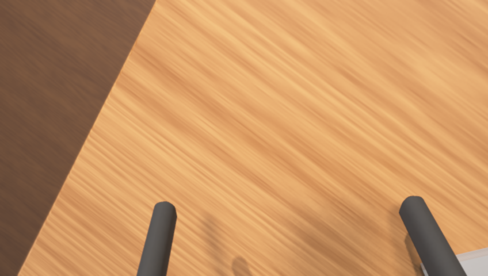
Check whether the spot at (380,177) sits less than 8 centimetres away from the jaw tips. Yes.
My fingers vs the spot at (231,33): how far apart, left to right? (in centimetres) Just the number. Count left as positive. 2.2
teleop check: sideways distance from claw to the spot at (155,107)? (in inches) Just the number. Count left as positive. 2.4
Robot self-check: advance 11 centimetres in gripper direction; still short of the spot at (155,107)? No.
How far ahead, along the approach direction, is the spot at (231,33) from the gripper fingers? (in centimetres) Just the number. 5.9
